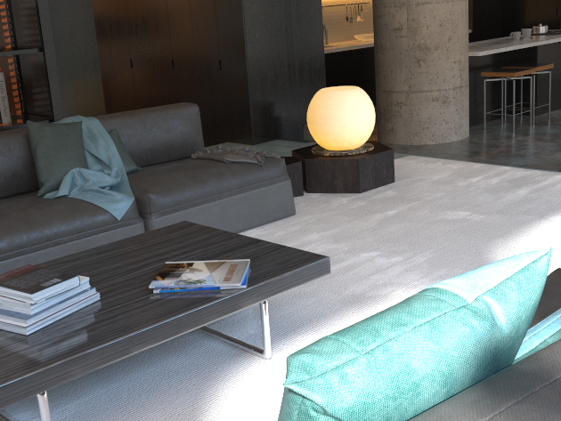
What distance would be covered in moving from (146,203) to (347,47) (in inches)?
324

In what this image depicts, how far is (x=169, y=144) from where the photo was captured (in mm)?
4680

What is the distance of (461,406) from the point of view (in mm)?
1139

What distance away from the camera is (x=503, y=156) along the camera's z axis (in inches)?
318

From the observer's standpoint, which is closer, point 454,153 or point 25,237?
point 25,237

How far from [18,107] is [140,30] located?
2.20m

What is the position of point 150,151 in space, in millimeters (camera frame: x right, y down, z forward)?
(-763, -344, 4609)

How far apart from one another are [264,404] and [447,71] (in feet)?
22.6

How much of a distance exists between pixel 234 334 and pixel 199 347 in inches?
6.6

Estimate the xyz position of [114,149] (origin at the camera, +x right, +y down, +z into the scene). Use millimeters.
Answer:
(-909, -331, 4311)

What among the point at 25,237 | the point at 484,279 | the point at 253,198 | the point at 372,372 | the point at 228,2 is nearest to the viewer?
the point at 372,372

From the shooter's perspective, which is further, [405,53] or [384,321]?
[405,53]

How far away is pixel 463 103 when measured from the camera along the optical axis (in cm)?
903

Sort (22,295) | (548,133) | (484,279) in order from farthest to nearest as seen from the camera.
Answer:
1. (548,133)
2. (22,295)
3. (484,279)

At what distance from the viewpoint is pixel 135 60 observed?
8.16 metres

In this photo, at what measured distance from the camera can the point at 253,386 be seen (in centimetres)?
265

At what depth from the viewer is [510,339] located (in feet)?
4.10

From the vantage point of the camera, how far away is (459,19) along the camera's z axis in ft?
28.7

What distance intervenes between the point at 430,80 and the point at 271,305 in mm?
5989

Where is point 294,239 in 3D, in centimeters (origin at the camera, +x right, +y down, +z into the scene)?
(7, 16, 424)

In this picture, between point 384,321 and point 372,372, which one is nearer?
point 372,372

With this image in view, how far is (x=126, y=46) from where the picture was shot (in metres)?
8.23

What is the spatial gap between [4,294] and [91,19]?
12.1 ft
